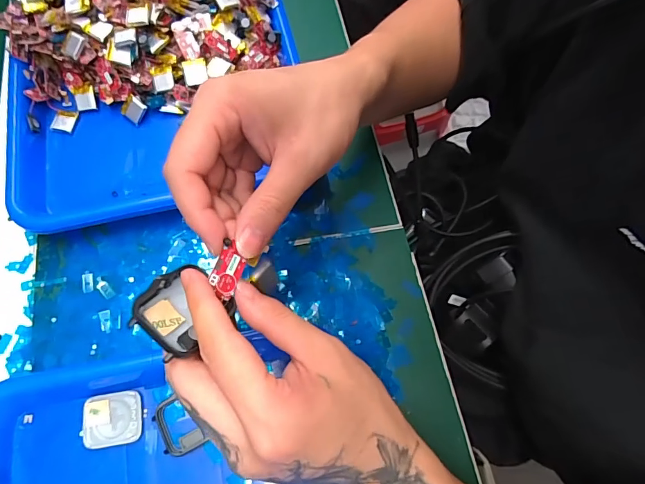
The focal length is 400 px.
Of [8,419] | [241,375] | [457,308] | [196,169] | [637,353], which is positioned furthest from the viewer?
[457,308]

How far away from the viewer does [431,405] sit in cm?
29.0

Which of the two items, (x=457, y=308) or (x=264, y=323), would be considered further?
(x=457, y=308)

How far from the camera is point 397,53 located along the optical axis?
0.258 m

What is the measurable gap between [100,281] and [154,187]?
87mm

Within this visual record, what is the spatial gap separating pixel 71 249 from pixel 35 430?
13.3cm

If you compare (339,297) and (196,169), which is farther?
(339,297)

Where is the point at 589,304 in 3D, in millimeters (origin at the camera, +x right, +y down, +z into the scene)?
(187, 44, 300)

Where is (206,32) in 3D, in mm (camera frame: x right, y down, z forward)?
(-100, -181, 336)

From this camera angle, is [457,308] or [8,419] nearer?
[8,419]

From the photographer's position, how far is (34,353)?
275 mm

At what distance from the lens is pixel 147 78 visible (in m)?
0.332

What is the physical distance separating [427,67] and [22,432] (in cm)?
39.1

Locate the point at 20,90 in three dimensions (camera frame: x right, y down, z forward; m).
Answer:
(-0.256, -0.129, 0.315)

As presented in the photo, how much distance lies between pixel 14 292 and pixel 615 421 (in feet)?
1.414

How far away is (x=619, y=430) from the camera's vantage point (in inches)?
10.52

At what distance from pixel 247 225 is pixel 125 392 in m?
0.168

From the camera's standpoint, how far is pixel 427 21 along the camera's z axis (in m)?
0.309

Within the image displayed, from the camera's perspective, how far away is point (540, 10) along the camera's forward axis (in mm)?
276

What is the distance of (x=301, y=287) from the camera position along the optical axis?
307 mm

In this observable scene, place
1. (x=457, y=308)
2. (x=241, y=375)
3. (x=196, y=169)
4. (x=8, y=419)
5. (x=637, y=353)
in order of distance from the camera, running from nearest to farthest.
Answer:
(x=241, y=375) < (x=196, y=169) < (x=8, y=419) < (x=637, y=353) < (x=457, y=308)

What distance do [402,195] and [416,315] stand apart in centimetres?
16.5

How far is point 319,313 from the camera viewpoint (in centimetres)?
30.4
